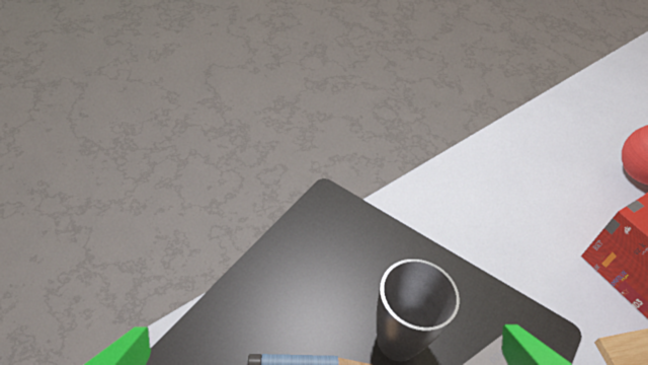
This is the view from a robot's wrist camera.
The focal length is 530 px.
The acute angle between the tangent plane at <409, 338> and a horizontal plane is 85 degrees.
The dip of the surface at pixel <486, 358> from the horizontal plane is 0 degrees.
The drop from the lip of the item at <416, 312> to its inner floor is 7.3 cm.
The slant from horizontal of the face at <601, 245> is 90 degrees.
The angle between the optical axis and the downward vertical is 41 degrees.
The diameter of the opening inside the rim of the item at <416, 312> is 5.0 cm.
